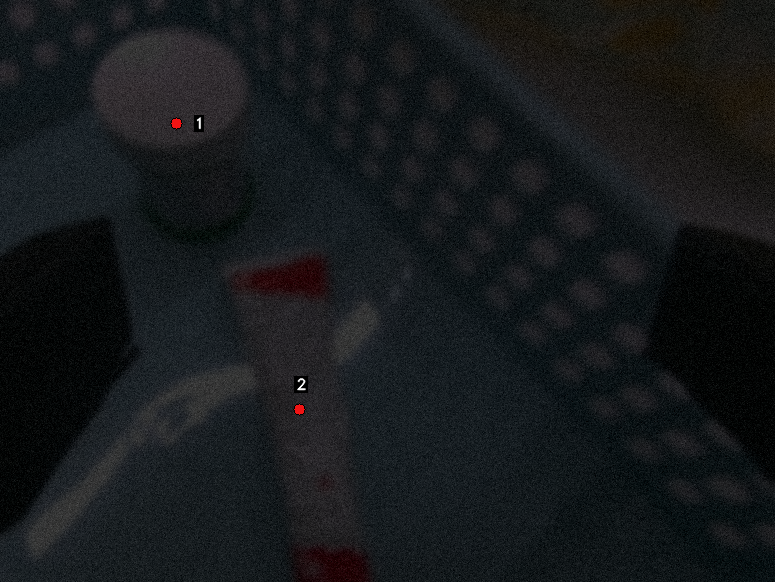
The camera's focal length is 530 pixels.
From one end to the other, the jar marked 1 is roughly 2.4 in.
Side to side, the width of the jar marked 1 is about 1.4 in.
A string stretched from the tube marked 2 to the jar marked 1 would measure 3.3 in.
